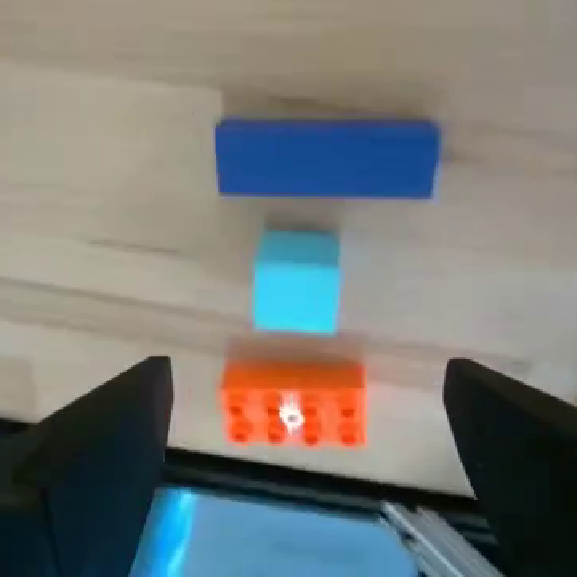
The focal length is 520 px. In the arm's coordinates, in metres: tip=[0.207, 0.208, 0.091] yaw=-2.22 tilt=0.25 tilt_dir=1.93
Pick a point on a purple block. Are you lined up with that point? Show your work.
Purple block: pixel (327, 157)
Going straight down, the gripper lands at: (329, 201)
Gap right in the picture ≈ -0.002 m
Gap up in the picture ≈ 0.016 m
Picture right, in the arm's axes = (cos(yaw), sin(yaw)) = (cos(-2.22), sin(-2.22)) = (-0.605, -0.797)
Picture up, in the arm's axes = (-sin(yaw), cos(yaw)) = (0.797, -0.605)
Move = gap right × picture right + gap up × picture up = -0.002 × (-0.605, -0.797) + 0.016 × (0.797, -0.605) = (0.014, -0.008) m
Goal = tip + move = (0.207, 0.208) + (0.014, -0.008) = (0.221, 0.200) m
Length of the move = √(0.014² + (-0.008)²) = 0.016 m
Lined up (within 0.02 m)? 0.016 < 0.02, so yes
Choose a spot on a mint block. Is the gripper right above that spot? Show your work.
Mint block: pixel (297, 281)
Going straight down, the gripper lands at: (329, 201)
Gap right in the picture ≈ -0.009 m
Gap up in the picture ≈ -0.026 m
Picture right, in the arm's axes = (cos(yaw), sin(yaw)) = (cos(-2.22), sin(-2.22)) = (-0.605, -0.797)
Picture up, in the arm's axes = (-sin(yaw), cos(yaw)) = (0.797, -0.605)
Move = gap right × picture right + gap up × picture up = -0.009 × (-0.605, -0.797) + (-0.026) × (0.797, -0.605) = (-0.015, 0.023) m
Goal = tip + move = (0.207, 0.208) + (-0.015, 0.023) = (0.192, 0.231) m
Length of the move = √((-0.015)² + 0.023²) = 0.027 m
Lined up (within 0.02 m)? 0.027 ≥ 0.02, so no
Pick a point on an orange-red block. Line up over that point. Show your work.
Orange-red block: pixel (290, 399)
Going straight down, the gripper lands at: (329, 201)
Gap right in the picture ≈ -0.010 m
Gap up in the picture ≈ -0.092 m
Picture right, in the arm's axes = (cos(yaw), sin(yaw)) = (cos(-2.22), sin(-2.22)) = (-0.605, -0.797)
Picture up, in the arm's axes = (-sin(yaw), cos(yaw)) = (0.797, -0.605)
Move = gap right × picture right + gap up × picture up = -0.010 × (-0.605, -0.797) + (-0.092) × (0.797, -0.605) = (-0.067, 0.064) m
Goal = tip + move = (0.207, 0.208) + (-0.067, 0.064) = (0.140, 0.272) m
Length of the move = √((-0.067)² + 0.064²) = 0.093 m
Lined up already (within 0.02 m)? 0.093 ≥ 0.02, so no
